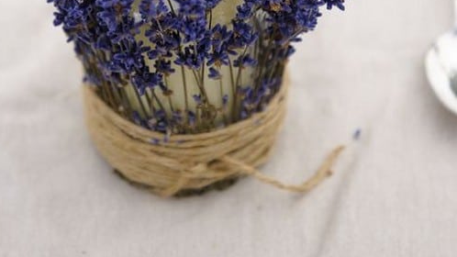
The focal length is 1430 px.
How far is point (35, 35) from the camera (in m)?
0.763
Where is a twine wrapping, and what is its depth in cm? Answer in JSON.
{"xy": [193, 150], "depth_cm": 65.2}
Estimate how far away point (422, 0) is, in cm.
77.4
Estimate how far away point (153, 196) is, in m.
0.686
